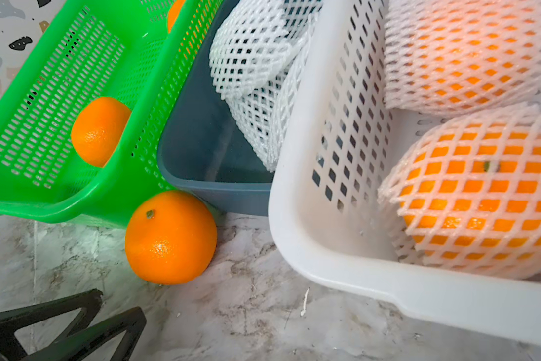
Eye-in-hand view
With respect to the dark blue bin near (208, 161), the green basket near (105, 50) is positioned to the left in the frame.
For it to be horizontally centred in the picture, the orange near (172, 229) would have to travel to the right.
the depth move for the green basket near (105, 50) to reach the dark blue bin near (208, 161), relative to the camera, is closer
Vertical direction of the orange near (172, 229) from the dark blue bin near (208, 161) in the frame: down
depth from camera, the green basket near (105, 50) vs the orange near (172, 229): farther
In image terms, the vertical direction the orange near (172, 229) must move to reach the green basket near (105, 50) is up.
